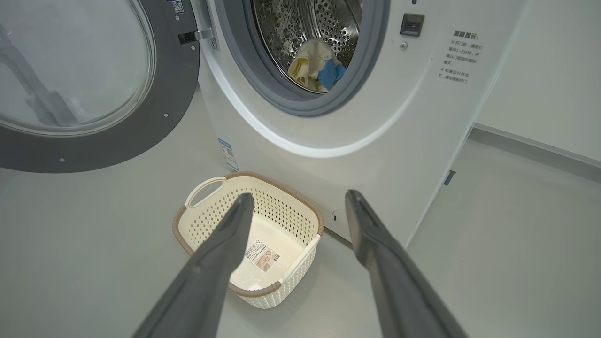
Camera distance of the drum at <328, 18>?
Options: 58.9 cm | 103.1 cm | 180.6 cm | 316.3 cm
58.9 cm

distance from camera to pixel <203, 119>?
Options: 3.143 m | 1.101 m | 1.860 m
1.101 m

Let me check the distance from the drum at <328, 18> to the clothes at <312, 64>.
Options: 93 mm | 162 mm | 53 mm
162 mm

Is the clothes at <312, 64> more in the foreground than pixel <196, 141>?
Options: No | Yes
Yes

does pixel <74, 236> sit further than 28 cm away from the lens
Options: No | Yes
Yes

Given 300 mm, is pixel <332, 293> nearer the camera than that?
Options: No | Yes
No

